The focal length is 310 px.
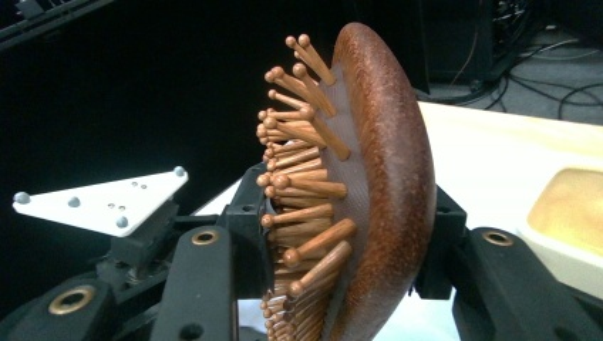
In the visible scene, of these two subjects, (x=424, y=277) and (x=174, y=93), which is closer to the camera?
(x=424, y=277)

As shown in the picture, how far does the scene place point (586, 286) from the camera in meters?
0.176

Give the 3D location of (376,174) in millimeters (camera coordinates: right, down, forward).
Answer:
(15, 1, 61)

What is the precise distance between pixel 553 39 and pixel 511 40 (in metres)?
0.377

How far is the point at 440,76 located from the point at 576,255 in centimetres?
164.8

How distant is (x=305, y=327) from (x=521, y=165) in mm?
385

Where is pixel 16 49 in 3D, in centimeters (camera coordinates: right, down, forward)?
(-71.9, -30.6, 77.8)

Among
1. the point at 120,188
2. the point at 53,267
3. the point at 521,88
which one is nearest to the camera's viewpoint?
the point at 120,188

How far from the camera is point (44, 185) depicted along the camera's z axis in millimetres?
899

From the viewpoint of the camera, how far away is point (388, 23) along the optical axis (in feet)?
4.456

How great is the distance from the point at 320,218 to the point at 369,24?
150.5cm

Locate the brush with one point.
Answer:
(370, 192)

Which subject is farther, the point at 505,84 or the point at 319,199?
the point at 505,84

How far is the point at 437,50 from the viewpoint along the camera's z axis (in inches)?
60.24

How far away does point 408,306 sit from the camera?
28.6cm

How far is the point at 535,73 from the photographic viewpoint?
1.499 metres

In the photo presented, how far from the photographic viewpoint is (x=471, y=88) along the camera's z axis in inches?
61.63

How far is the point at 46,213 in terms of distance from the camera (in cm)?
18.8
